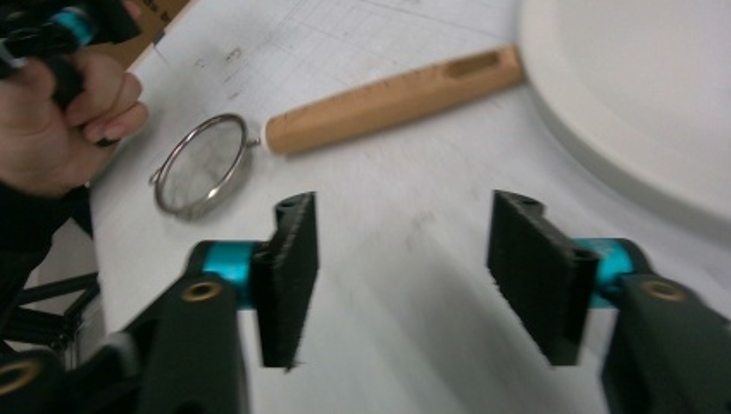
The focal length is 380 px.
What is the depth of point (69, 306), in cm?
155.9
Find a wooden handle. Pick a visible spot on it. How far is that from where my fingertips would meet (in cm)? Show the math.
Where the fingertips would meet: at (394, 228), depth ≈ 11.2 cm
Wooden handle: at (428, 90), depth ≈ 15.3 cm
Forward = object depth − fingertip depth = 15.3 − 11.2 = 4.1 cm
Right of the fingertips ≈ 1.7 cm
Down from the fingertips ≈ -5.4 cm
Total distance = √(forward² + right² + down²) = √(4.1² + 1.7² + (-5.4)²) = 7.0 cm
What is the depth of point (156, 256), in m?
0.222
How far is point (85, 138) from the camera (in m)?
0.271
